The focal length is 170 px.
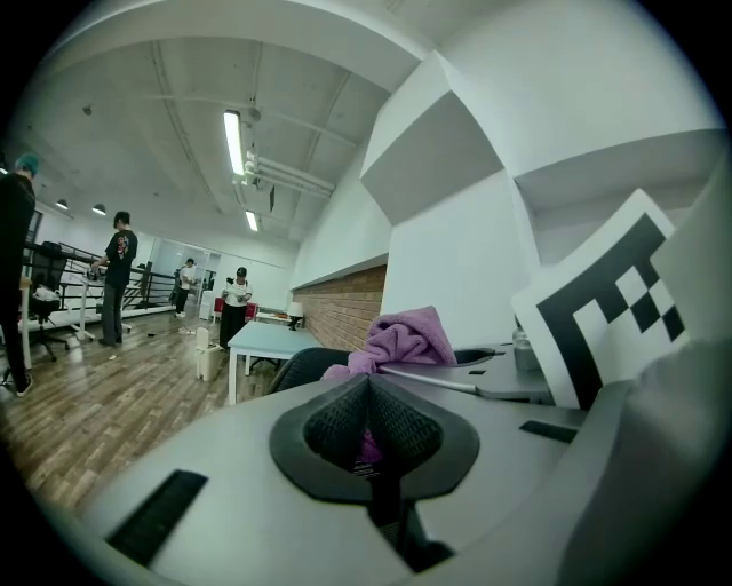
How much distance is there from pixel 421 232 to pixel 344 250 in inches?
33.04

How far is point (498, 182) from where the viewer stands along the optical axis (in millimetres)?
277

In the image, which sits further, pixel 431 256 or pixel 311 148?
pixel 311 148

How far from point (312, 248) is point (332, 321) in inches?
55.52

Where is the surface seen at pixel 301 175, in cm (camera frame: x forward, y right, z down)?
(205.9, -89.0, -160.5)

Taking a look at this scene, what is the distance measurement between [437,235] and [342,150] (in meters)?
2.24

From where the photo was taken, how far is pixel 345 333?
49.58 inches

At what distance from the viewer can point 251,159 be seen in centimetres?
168.2

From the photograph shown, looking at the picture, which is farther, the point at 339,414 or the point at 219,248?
the point at 219,248

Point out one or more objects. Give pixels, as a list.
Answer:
- cloth (370, 448)

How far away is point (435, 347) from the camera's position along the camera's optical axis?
0.385 ft

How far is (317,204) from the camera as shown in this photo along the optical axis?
9.862ft

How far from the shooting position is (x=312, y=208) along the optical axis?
317.3 centimetres

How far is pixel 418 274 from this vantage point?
466mm

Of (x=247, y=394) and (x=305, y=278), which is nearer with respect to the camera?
(x=247, y=394)

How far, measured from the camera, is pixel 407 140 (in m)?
0.36

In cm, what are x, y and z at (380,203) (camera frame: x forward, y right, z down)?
(57.9, 5.4, -31.5)

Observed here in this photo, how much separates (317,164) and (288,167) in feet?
1.36
